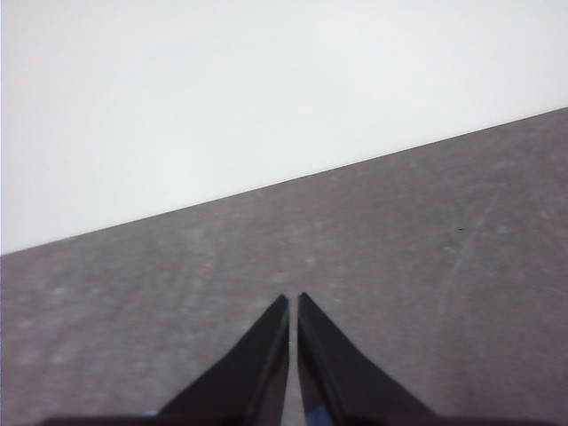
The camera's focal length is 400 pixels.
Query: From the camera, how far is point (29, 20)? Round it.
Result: Around 0.64 m
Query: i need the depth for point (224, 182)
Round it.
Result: Around 0.78 m
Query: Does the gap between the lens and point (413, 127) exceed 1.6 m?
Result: No
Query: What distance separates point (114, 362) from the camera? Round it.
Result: Around 0.45 m
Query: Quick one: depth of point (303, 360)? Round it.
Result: Around 0.11 m
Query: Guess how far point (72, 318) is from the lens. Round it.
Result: Around 0.55 m
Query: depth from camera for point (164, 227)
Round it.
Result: Around 0.73 m
